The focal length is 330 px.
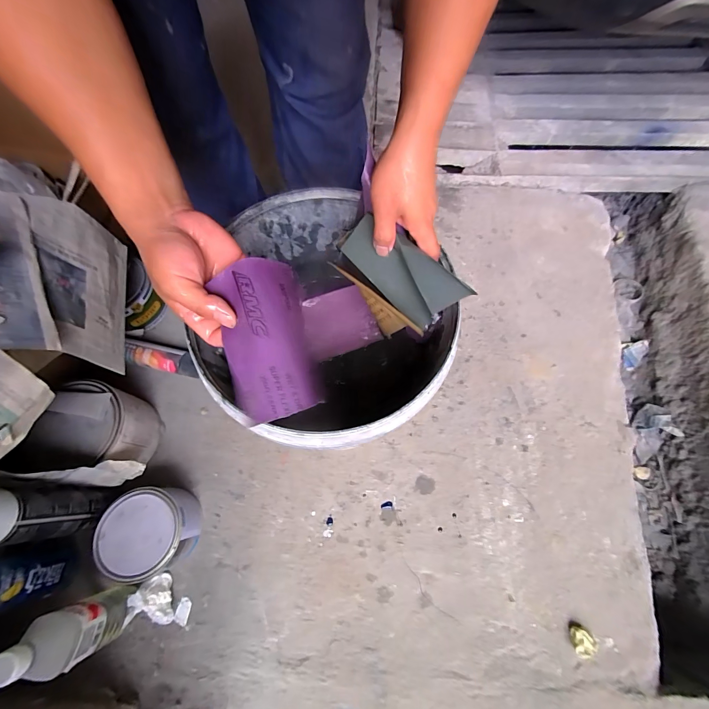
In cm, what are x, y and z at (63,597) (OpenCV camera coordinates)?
(-48.8, 40.8, 55.1)

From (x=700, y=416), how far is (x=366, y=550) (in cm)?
86.4

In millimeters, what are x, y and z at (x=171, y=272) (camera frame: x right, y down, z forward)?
(-151, -68, 271)

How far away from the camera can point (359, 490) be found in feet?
2.095

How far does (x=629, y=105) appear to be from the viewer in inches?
43.14

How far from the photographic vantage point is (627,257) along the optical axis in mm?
1076

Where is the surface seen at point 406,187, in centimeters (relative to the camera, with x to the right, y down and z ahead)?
(4.9, -15.7, 31.0)

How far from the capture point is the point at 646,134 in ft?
3.341

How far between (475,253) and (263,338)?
725 millimetres

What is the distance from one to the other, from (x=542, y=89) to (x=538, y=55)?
0.196m

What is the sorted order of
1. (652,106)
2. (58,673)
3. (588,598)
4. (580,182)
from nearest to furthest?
(58,673), (588,598), (580,182), (652,106)

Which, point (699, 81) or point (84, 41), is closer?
point (84, 41)

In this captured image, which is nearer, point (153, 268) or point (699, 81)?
point (153, 268)

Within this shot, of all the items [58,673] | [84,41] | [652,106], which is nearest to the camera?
[84,41]

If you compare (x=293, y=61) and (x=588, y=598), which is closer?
(x=293, y=61)

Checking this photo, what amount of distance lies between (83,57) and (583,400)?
2.968 feet

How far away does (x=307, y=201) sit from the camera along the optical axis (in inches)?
16.80

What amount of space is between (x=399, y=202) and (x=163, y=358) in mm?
591

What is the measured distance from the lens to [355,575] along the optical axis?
588 mm

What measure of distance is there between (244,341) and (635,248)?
131.4cm

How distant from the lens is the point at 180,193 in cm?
29.2

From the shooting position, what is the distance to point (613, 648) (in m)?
0.559

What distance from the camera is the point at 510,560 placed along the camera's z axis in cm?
60.0
